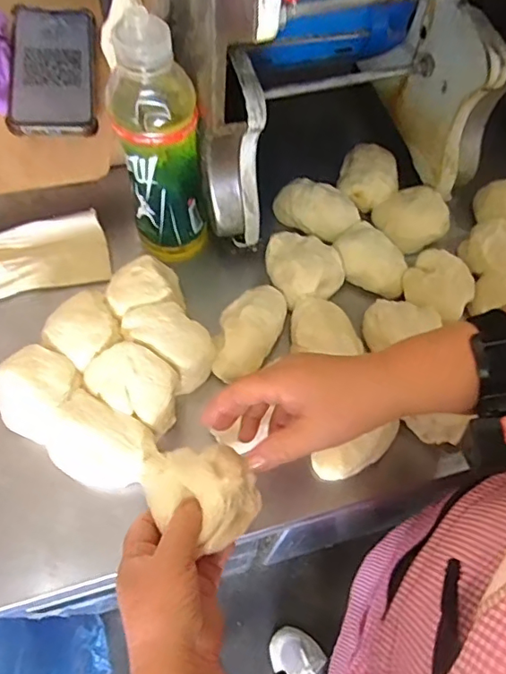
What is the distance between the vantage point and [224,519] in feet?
1.214

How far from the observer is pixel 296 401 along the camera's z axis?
354 millimetres

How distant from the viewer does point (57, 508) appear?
0.457 m

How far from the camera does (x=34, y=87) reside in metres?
0.521

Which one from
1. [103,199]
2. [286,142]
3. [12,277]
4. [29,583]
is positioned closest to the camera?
[29,583]

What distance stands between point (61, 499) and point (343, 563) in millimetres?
873

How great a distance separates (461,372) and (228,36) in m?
0.256

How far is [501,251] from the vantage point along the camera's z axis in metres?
0.537

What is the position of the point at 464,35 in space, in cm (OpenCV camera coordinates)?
(18.6, -26.3, 47.9)

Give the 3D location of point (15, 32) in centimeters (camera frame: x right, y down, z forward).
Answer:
(-23.2, -29.7, 55.4)

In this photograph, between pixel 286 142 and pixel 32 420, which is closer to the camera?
pixel 32 420

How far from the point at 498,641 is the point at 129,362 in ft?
1.102

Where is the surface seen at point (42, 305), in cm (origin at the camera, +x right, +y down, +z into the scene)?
(-20.5, -3.0, 53.2)

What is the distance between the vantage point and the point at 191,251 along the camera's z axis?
56.8cm

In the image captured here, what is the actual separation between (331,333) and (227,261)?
0.158 meters

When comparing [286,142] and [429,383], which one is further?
[286,142]

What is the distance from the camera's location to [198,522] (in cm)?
37.0

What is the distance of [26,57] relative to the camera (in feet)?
1.770

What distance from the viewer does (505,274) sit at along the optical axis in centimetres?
52.8

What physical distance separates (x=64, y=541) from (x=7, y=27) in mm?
485

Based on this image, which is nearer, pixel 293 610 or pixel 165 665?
pixel 165 665

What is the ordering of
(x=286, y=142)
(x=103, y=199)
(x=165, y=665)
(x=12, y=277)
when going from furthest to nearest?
(x=286, y=142)
(x=103, y=199)
(x=12, y=277)
(x=165, y=665)

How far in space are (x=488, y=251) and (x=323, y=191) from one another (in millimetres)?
180
